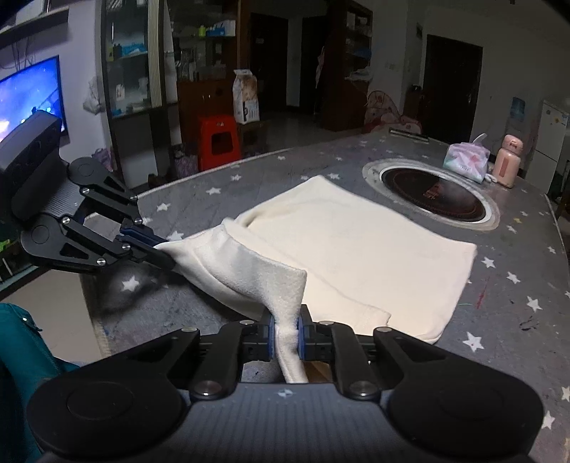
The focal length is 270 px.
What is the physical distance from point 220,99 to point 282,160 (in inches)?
74.09

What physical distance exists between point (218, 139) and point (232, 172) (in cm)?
165.6

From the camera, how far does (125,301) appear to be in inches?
8.89

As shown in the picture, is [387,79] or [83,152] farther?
[387,79]

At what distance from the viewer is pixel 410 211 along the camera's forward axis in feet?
1.274

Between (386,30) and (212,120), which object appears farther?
(386,30)

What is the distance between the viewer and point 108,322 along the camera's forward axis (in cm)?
20.3

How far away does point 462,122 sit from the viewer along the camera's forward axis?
11.071 ft

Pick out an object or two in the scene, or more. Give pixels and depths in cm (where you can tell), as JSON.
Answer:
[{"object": "pink bottle", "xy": [507, 160]}, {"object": "round dark cooktop", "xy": [431, 194], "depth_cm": 45.9}, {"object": "tissue pack", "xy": [465, 160], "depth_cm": 53.9}, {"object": "grey star-patterned bench", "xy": [509, 285], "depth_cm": 25.0}]

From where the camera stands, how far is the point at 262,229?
12.55 inches

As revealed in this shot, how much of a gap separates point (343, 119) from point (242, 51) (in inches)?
81.26

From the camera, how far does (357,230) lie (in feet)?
1.063

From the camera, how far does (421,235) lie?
31.7cm

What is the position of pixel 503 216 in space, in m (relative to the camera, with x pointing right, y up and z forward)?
(0.446, 0.061, 0.401)

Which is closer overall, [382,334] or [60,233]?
[382,334]

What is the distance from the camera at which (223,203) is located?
1.261ft

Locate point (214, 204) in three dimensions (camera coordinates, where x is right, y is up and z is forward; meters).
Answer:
(-0.105, 0.062, 0.381)

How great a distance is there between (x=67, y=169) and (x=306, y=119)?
15.156 ft
